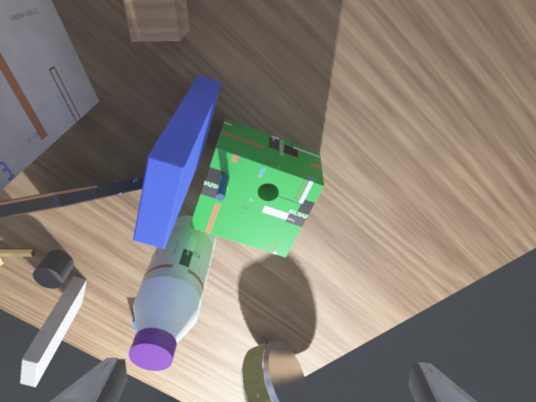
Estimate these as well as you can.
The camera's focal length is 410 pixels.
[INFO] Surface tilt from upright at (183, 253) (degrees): 0°
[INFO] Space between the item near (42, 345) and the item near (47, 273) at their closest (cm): 0.8 centimetres
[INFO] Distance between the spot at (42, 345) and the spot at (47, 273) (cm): 6.6 centimetres
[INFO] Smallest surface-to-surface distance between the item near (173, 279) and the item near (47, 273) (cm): 10.1 centimetres
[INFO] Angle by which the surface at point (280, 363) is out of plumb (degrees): 0°
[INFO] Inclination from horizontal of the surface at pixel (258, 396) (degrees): 44°
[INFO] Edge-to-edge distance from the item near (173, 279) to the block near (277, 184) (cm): 2.8 centimetres
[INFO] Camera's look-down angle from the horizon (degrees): 56°
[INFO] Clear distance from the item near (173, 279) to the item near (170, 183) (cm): 7.3 centimetres
